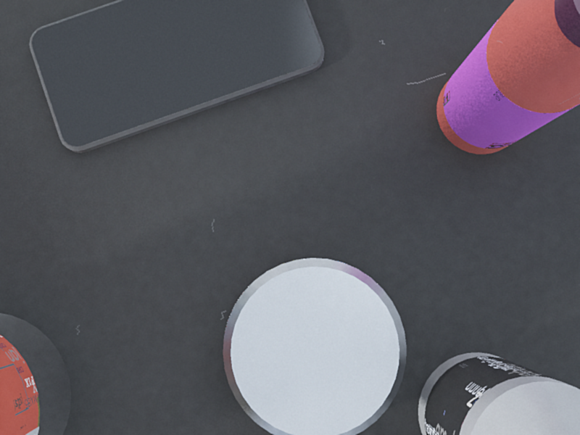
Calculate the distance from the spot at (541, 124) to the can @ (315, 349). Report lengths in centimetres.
14.0 centimeters

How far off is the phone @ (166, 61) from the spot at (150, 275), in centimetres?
11.1 centimeters

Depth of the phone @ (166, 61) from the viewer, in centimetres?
32.5 centimeters

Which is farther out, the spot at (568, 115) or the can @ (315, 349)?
The spot at (568, 115)

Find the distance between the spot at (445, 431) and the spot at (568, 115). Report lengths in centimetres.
17.9 centimeters

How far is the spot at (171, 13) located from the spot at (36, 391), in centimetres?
19.7 centimeters

